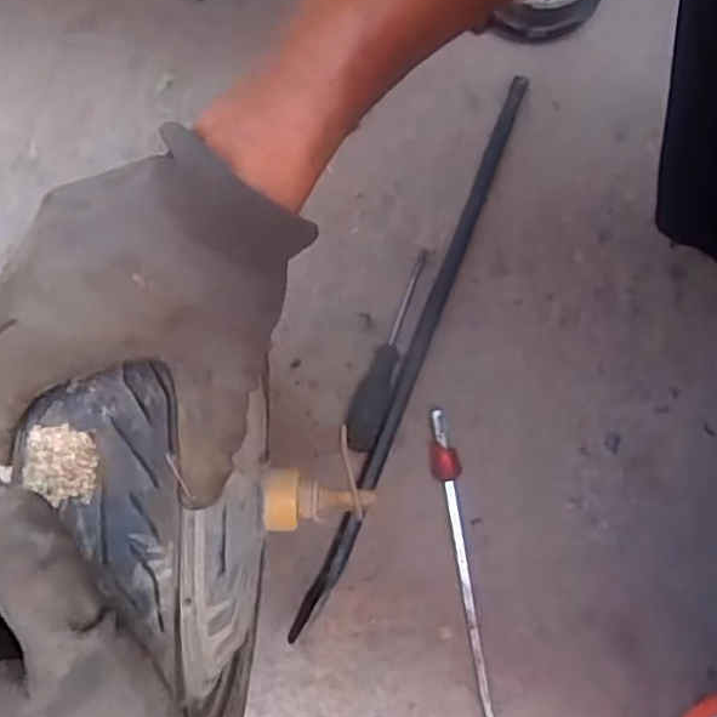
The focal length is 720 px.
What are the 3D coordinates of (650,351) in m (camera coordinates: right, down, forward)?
(0.260, -0.007, 0.633)

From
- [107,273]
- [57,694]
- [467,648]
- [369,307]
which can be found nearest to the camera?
[57,694]

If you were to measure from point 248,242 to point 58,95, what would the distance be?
52.2cm

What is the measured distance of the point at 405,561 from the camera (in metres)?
0.602

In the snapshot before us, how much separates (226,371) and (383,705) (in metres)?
0.413

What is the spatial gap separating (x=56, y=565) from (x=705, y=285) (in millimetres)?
600

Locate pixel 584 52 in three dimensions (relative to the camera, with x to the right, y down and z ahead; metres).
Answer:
(0.221, -0.299, 0.695)

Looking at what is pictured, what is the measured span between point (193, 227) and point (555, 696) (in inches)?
19.56

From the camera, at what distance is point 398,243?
0.672 metres

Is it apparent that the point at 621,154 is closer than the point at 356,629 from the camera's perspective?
No

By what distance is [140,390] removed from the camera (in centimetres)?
28.0

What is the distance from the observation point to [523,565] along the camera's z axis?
1.973 ft

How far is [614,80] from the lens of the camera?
69.5 centimetres

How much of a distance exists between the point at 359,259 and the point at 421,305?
74 mm

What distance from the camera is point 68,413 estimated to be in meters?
0.272

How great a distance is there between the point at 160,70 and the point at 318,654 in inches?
21.55

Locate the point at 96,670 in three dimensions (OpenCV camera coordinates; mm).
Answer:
(-78, 93, 220)

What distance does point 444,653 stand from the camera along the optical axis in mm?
588

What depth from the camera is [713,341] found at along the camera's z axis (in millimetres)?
636

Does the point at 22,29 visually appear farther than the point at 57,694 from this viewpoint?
Yes

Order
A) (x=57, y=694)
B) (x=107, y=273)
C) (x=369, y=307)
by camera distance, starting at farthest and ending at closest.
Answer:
(x=369, y=307)
(x=107, y=273)
(x=57, y=694)

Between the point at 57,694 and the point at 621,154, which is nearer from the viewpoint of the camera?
the point at 57,694

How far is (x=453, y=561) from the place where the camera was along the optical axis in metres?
0.601
